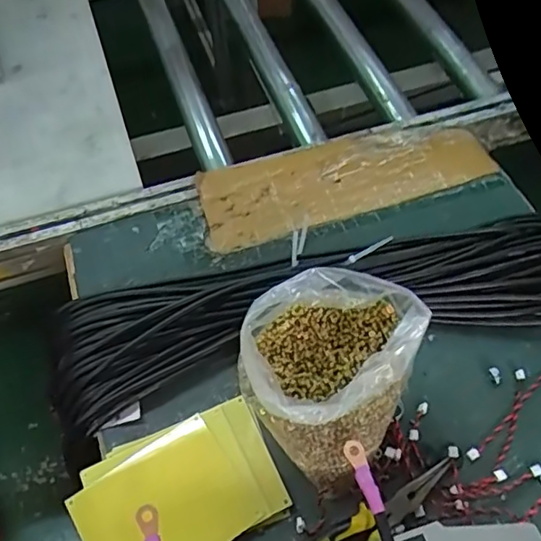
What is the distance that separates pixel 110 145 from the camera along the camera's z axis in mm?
835

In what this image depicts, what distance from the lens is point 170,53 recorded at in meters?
1.021

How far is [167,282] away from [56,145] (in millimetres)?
269

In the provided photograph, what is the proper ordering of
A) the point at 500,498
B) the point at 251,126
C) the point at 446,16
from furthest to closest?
1. the point at 446,16
2. the point at 251,126
3. the point at 500,498

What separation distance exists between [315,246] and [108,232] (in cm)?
27.1

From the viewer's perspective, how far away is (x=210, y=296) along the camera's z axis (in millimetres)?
648

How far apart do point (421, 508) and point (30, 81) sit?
81.1cm

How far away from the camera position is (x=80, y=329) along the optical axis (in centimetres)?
67.0

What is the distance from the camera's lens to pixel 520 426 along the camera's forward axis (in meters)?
0.604

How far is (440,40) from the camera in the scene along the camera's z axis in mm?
1001

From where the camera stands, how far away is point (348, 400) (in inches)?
19.73

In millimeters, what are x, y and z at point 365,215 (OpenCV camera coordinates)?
(127, -73, 765)

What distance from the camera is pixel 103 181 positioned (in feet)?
2.703

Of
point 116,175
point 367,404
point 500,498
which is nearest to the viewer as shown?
point 367,404

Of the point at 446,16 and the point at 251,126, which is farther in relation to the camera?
the point at 446,16

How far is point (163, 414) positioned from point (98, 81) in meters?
0.520

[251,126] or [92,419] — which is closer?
[92,419]

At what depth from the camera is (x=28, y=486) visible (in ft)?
4.246

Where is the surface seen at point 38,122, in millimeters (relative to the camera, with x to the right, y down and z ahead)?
(-335, -214, 830)

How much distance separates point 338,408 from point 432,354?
203 millimetres

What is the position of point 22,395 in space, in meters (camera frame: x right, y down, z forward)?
(-0.632, 0.320, 1.466)

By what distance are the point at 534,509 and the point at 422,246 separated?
30.5 cm

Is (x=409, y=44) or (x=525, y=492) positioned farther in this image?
(x=409, y=44)
